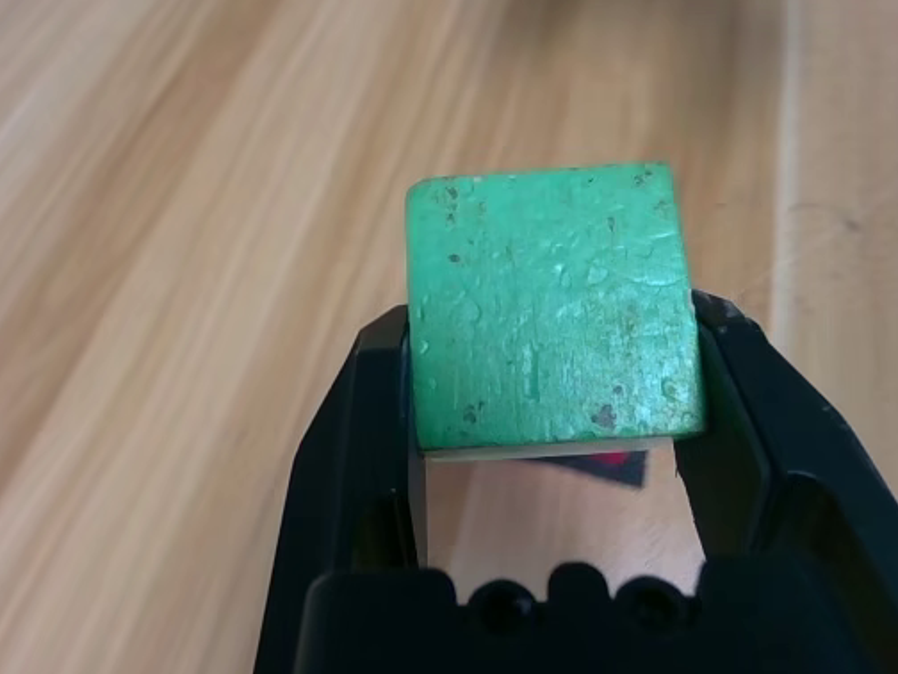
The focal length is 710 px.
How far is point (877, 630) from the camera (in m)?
0.07
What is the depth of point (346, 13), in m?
0.31
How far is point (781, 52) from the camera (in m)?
0.28
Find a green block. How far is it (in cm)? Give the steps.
Location: (553, 305)
Edges: (409, 330), (693, 309)
Apparent size = √((693 − 409)² + (330 − 309)²) = 285 px
Real size ≈ 4.1 cm
Depth = focal length × real size ÷ apparent size = 710 × 4.1 ÷ 285 = 10.2 cm
